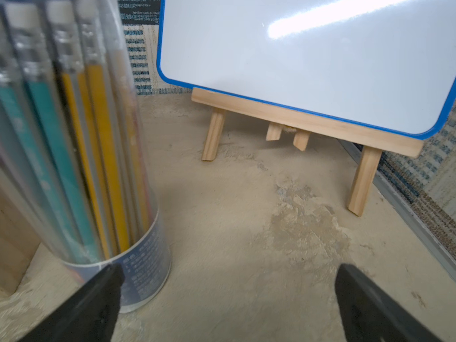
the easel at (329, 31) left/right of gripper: right
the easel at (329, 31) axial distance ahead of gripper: 172 millimetres
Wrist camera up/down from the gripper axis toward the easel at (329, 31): up
